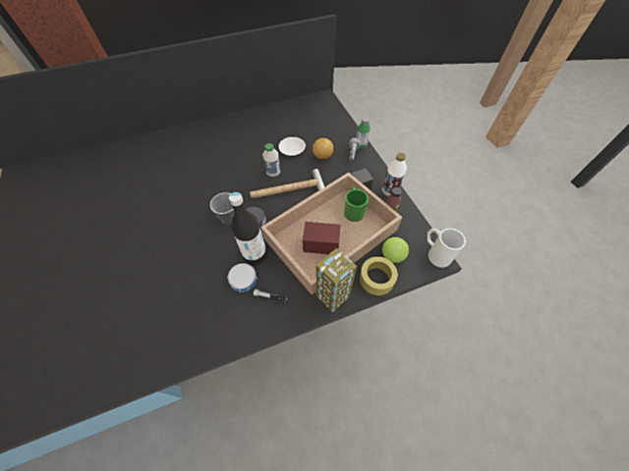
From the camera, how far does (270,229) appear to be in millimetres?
1018

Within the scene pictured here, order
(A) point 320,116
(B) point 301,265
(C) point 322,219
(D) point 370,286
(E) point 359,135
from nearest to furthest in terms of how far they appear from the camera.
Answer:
(D) point 370,286, (B) point 301,265, (C) point 322,219, (E) point 359,135, (A) point 320,116

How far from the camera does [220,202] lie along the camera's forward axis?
1080 millimetres

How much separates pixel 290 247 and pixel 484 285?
3.989 ft

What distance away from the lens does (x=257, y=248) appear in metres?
0.93

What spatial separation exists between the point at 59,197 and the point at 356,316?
4.501 feet

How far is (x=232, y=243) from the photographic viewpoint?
1047 millimetres

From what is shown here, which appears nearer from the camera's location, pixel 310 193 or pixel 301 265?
pixel 301 265

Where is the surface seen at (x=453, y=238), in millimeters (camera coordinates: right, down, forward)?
(436, 11, 966)

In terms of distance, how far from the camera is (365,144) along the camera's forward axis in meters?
1.29

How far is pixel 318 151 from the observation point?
3.971 feet

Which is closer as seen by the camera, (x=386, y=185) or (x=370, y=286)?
(x=370, y=286)

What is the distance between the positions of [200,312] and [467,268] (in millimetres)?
1451

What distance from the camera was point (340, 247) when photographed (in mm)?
1032

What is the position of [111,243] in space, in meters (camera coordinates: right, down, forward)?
(-0.691, 0.028, 1.051)

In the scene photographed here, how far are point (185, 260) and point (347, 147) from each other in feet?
2.55

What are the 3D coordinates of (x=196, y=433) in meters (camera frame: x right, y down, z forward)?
(-0.507, 0.848, 1.321)

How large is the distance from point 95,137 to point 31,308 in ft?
2.42

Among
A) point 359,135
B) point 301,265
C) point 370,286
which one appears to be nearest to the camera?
point 370,286

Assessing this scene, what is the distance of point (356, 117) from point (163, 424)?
91.33 inches

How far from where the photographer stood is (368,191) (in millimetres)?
1070

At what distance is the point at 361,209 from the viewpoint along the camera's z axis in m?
1.03
